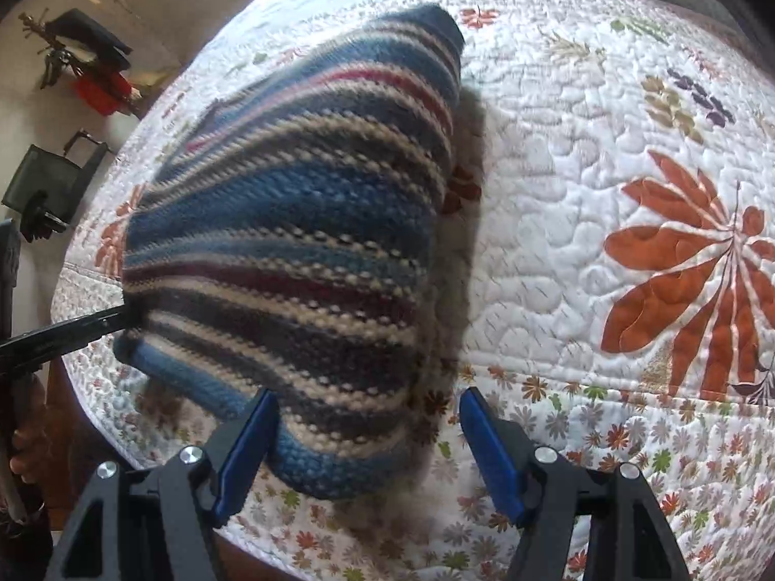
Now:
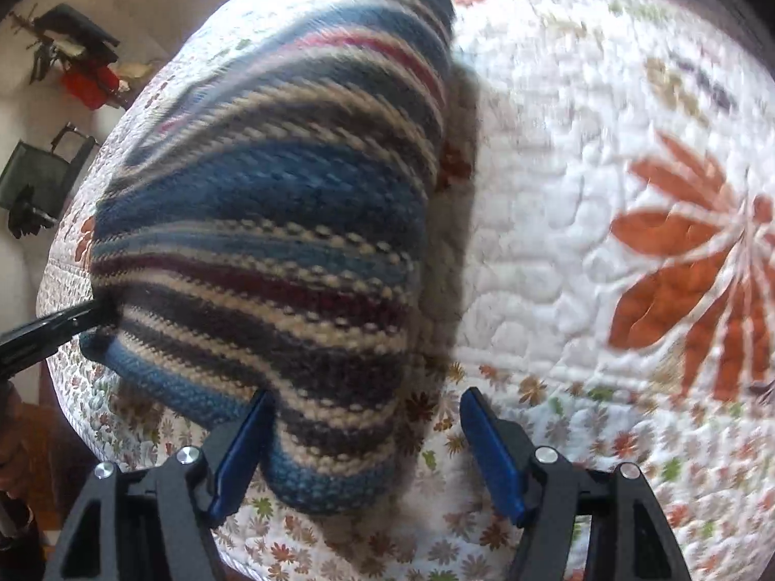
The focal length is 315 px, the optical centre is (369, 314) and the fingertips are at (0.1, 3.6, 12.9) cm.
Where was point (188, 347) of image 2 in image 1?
[212, 346]
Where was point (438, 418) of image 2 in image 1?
[452, 412]
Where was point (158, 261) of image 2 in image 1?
[188, 268]
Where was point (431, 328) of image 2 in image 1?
[447, 335]
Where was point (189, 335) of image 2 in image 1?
[213, 335]
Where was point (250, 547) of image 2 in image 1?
[276, 536]
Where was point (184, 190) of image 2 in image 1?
[218, 205]
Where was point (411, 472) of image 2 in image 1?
[428, 460]
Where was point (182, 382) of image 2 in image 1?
[207, 378]
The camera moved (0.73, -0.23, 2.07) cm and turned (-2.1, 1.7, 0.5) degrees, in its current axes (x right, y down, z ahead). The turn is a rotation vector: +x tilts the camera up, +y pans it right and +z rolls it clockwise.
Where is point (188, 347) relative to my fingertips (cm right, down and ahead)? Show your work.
Match in image 1: (212, 346)
Lens distortion: too large to triangulate
Depth by eye ≈ 12.5 cm
Right of the camera ≈ -8.2 cm
Down from the camera ≈ 1.5 cm
From the fingertips = (right, down, depth) − fingertips = (-8.2, 1.5, 12.5) − (0.1, 3.6, 12.9) = (-8.3, -2.1, -0.4) cm
Is that point where the fingertips would close? no
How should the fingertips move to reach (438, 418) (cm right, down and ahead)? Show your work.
Match in image 1: (452, 412)
Lens distortion: small
With the camera's turn undone = (452, 412) rotated by (2.1, -1.7, -0.5) degrees = (442, 398)
Shift in y = 398 − 418 = -20 px
Pixels from centre = 398 − 314 = 84 px
Depth = (focal length × move down − pixels from centre × move ahead) / shift = (315 × (-0.23) − 84 × 2.07) / (-20) = (-72.45 − 173.88) / (-20) = -246.33 / (-20) = 12.3 cm
Right of the camera ≈ 2.8 cm
Down from the camera ≈ 4.3 cm
From the fingertips = (right, down, depth) − fingertips = (2.8, 4.3, 12.3) − (0.1, 3.6, 12.9) = (2.7, 0.7, -0.6) cm
Is that point where the fingertips would close? maybe
